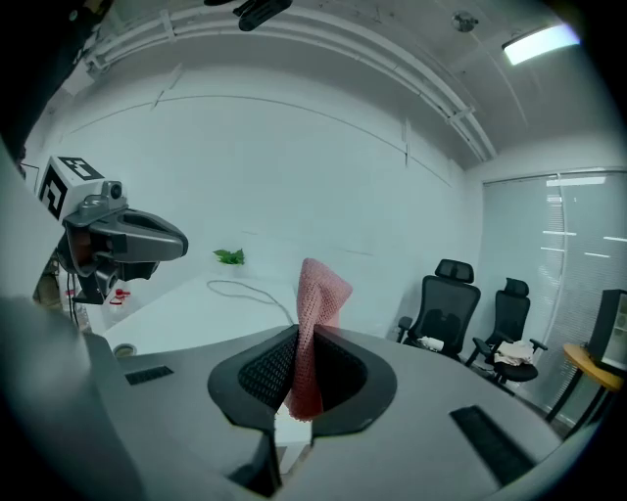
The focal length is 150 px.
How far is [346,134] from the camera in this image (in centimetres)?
103.4

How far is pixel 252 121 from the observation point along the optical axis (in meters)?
0.837

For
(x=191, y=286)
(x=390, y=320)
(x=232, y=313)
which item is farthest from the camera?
(x=390, y=320)

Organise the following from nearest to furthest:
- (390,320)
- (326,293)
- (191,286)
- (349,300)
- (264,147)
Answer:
(326,293)
(191,286)
(264,147)
(349,300)
(390,320)

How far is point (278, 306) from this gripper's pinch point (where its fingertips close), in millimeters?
605

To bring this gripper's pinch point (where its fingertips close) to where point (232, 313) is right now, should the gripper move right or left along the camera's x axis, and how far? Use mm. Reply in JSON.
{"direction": "left", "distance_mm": 299}

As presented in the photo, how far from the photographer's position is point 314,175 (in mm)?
1013

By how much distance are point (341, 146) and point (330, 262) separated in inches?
37.13

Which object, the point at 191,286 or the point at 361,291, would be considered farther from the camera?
the point at 361,291

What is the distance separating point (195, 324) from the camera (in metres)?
0.371

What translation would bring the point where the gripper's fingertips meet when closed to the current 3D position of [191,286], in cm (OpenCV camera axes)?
(-59.8, 11.9, 50.4)

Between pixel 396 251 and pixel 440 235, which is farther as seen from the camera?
pixel 440 235

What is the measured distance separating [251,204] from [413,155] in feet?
5.516

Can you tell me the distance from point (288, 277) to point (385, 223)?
93.2cm

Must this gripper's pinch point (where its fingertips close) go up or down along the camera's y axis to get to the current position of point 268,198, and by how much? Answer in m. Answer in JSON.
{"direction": "up", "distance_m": 0.417}

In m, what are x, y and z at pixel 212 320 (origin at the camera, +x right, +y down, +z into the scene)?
(-0.342, 0.234, 0.422)

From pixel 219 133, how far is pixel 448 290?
7.286 ft

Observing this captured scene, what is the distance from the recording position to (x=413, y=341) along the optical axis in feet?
3.289

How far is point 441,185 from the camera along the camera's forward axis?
4.525 ft

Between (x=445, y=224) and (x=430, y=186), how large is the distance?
0.518 meters

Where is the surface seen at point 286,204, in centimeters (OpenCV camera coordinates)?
(-18.1, -32.3, 98.8)

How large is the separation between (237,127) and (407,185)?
1.543m

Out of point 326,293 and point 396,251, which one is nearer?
point 326,293

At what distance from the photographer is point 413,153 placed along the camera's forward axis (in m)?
1.237

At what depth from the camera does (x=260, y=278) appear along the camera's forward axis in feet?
3.262

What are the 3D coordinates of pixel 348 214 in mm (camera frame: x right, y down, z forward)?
(274, -287, 1111)

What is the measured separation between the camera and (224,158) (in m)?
0.833
